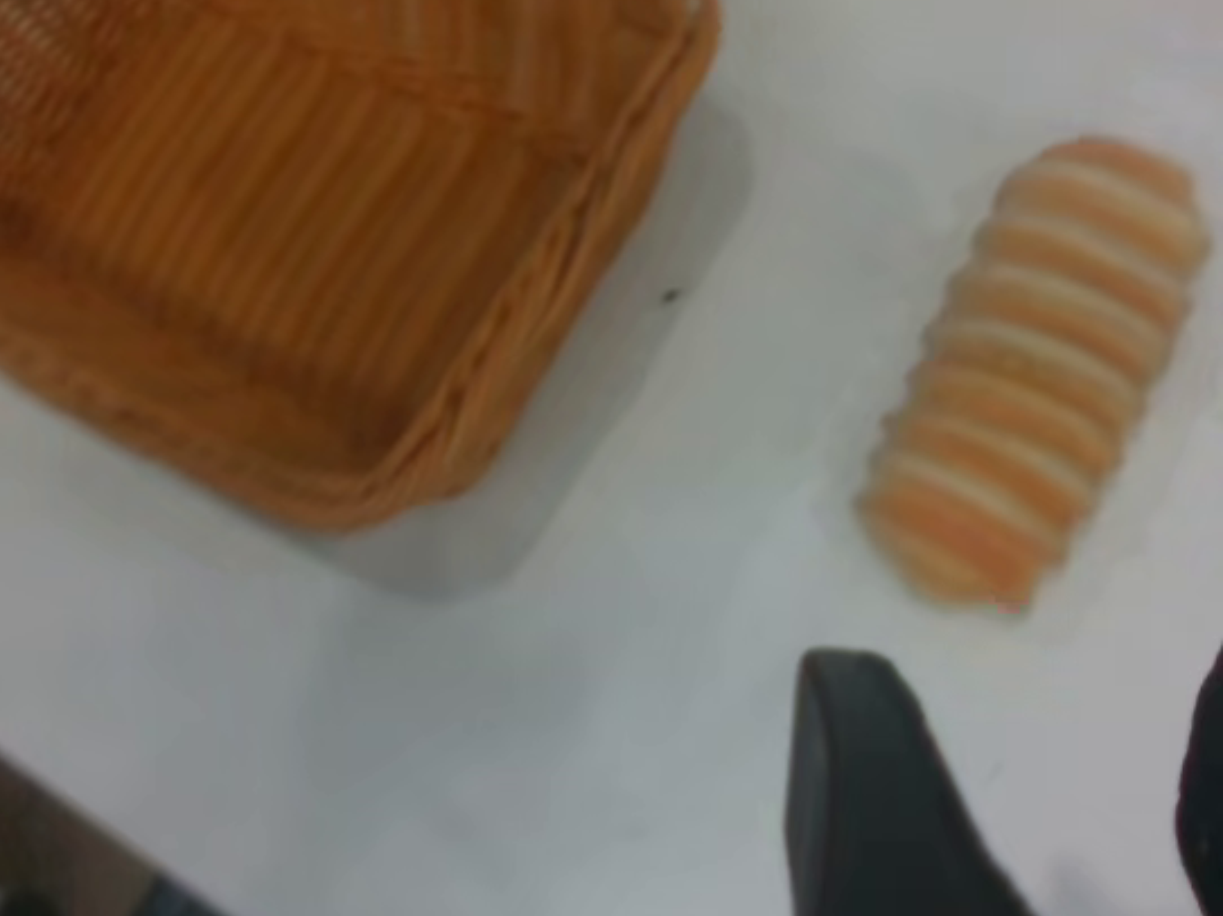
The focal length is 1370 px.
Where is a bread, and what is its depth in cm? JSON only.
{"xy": [1039, 400], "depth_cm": 38.2}
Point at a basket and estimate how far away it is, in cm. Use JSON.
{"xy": [346, 501], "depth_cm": 36.5}
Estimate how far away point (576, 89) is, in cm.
46.6
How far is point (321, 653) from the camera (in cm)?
45.3
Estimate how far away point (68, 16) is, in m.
0.540
